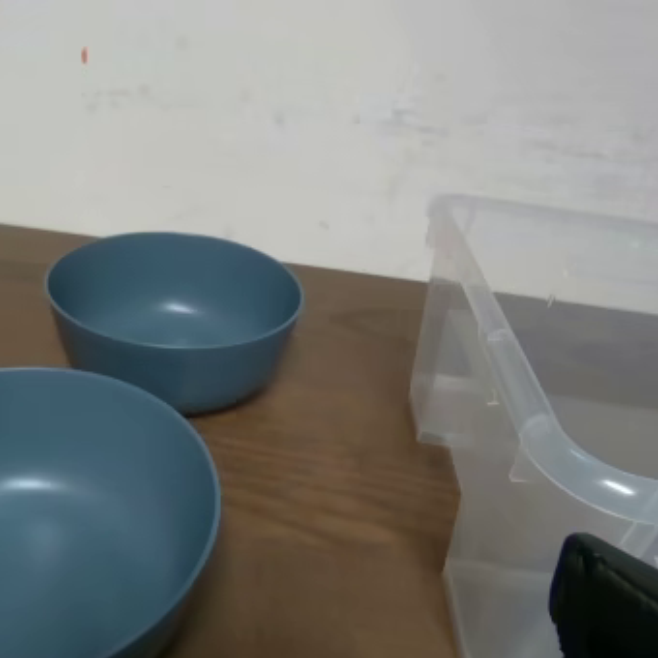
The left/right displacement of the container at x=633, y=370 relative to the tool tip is 274mm to the right.
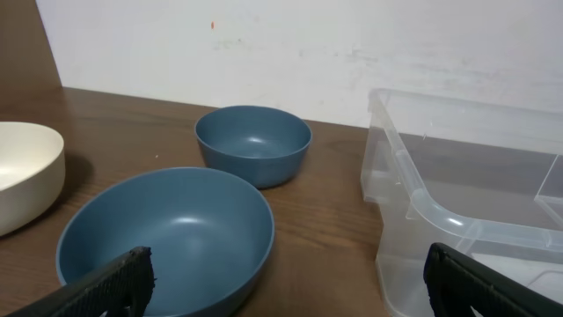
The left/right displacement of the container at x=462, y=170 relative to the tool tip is 275mm to the right.
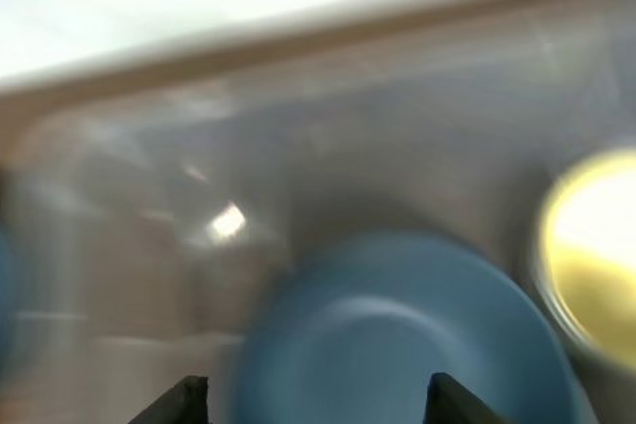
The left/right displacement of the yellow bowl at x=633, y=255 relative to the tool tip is 206mm to the right.
